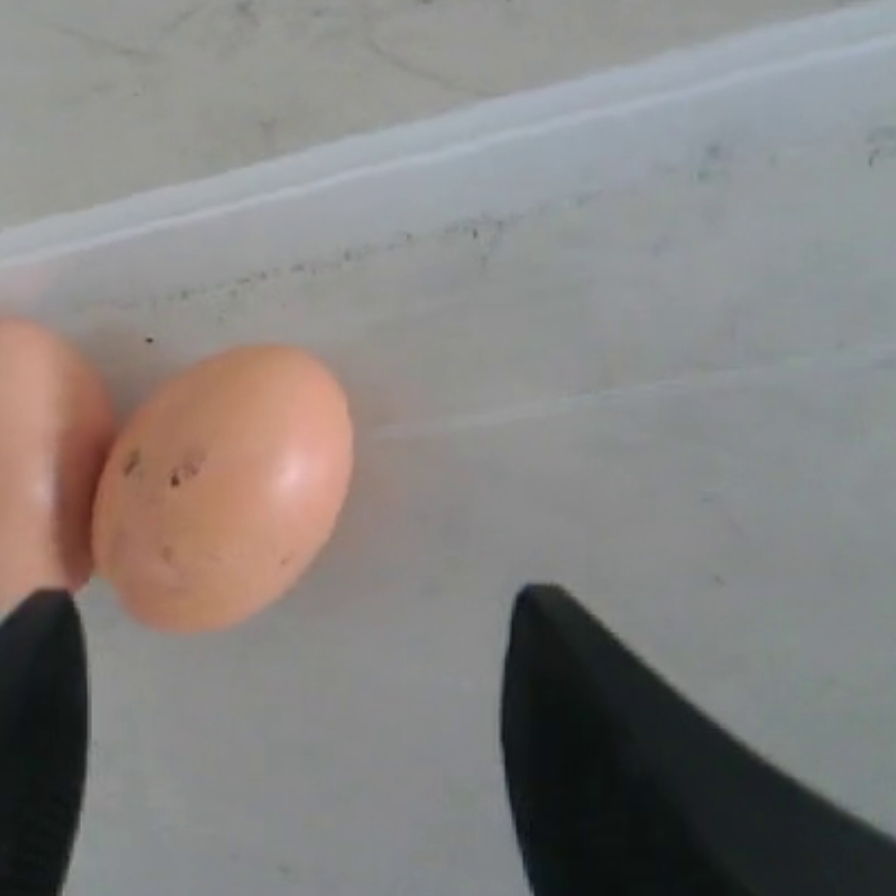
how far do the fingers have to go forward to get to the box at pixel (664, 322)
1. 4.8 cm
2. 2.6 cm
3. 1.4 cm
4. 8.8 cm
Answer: 4
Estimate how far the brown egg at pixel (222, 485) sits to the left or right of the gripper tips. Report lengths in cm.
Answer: left: 1.1 cm
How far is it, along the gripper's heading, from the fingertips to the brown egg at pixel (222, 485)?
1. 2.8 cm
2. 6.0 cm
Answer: 2
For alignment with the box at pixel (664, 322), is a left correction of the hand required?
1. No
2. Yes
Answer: 1
